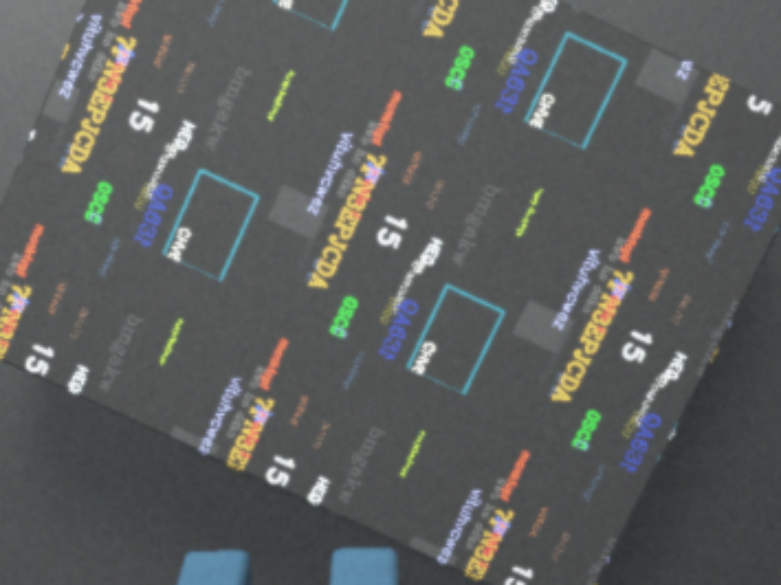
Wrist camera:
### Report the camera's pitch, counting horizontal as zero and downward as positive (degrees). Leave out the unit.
84

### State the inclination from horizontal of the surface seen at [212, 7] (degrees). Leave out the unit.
0

